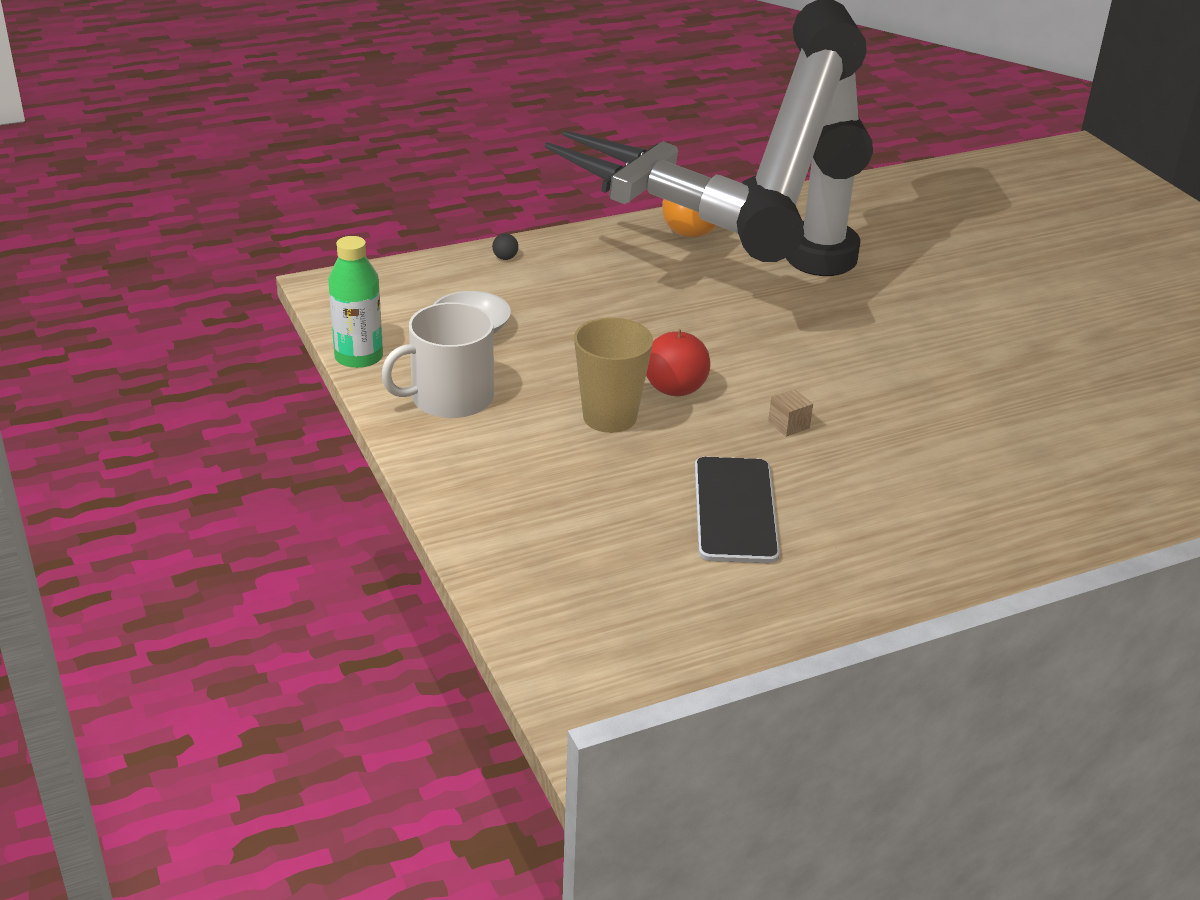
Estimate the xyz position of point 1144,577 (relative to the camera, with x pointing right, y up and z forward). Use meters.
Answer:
(0.451, -0.106, 1.270)

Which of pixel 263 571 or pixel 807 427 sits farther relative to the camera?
pixel 263 571

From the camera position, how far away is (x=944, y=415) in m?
1.640

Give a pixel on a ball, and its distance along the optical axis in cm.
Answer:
(505, 246), 185.8 cm

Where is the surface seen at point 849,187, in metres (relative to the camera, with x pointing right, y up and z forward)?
(0.298, 0.313, 1.829)

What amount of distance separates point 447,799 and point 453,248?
0.743 m

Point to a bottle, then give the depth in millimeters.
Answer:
[355, 306], 1631 millimeters

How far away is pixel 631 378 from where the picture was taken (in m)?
1.550

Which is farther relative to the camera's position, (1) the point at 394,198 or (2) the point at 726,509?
(1) the point at 394,198

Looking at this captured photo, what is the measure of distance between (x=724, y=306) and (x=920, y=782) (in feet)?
2.259

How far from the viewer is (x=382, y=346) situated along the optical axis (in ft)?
5.550

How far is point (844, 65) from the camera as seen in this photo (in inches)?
67.62

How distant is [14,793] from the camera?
6.748ft

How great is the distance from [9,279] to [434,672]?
1.464 metres

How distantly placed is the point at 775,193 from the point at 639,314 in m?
0.229

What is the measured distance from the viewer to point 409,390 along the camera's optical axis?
1601 mm

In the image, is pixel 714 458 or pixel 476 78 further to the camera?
pixel 476 78

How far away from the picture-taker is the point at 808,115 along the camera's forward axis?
168.4 centimetres

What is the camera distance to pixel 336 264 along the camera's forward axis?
1.624 meters
